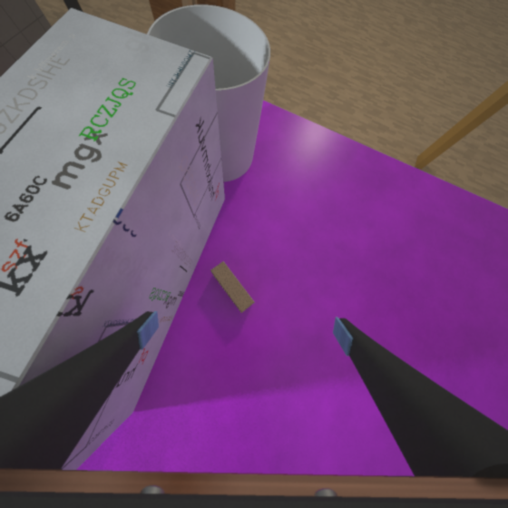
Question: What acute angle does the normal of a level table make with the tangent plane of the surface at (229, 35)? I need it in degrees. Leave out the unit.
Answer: 1

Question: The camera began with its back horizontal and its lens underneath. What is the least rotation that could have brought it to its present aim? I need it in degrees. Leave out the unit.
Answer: 17

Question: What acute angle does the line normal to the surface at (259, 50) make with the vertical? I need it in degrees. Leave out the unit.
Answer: 89

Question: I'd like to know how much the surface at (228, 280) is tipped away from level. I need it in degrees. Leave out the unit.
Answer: 0

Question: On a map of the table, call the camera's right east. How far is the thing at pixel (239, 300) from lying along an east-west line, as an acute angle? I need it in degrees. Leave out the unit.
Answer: 52

